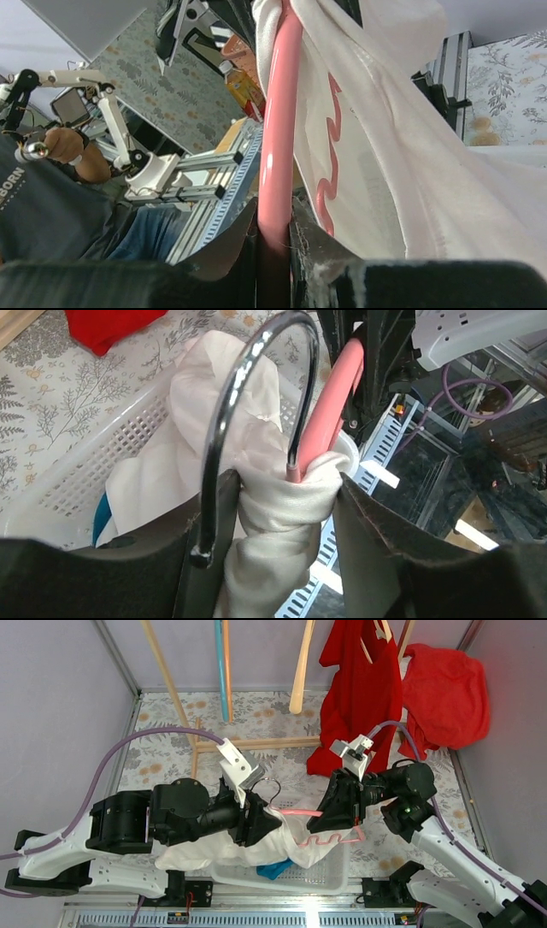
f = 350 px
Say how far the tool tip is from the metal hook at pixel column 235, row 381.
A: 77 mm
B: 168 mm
A
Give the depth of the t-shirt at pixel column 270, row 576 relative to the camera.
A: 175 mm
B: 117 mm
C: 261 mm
B
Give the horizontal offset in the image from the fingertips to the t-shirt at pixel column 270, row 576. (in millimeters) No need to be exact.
3 mm left.
